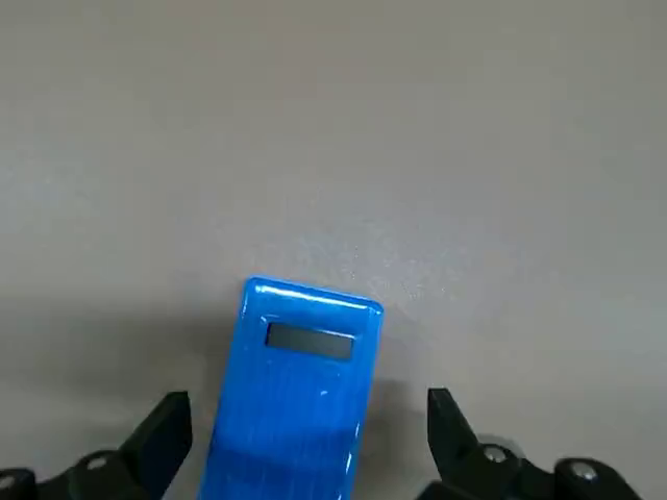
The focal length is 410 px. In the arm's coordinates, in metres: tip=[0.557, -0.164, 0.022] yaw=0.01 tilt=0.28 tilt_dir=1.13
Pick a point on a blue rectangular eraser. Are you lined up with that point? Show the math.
Blue rectangular eraser: at (298, 396)
Spot straight below the gripper: (312, 393)
Error right in the picture ≈ -0.006 m
Error up in the picture ≈ 0.002 m
Picture right, in the arm's axes = (cos(yaw), sin(yaw)) = (cos(0.01), sin(0.01)) = (1.000, 0.010)
Picture up, in the arm's axes = (-sin(yaw), cos(yaw)) = (-0.010, 1.000)
Move = error right * picture right + error up * picture up = -0.006 * (1.000, 0.010) + 0.002 * (-0.010, 1.000) = (-0.006, 0.002) m
Target = tip + move = (0.557, -0.164) + (-0.006, 0.002) = (0.551, -0.162) m
Length of the move = sqrt((-0.006)^2 + 0.002^2) = 0.006 m
Lined up (within 0.02 m)? 0.006 < 0.02, so yes
